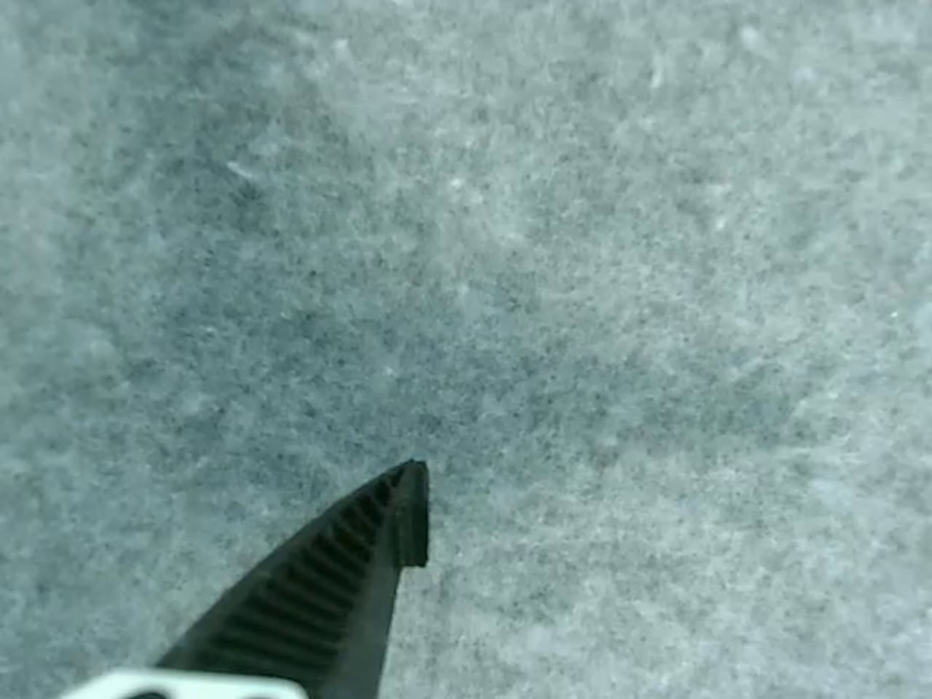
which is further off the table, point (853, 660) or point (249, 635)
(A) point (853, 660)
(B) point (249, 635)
(B)
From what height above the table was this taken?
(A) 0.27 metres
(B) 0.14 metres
(B)
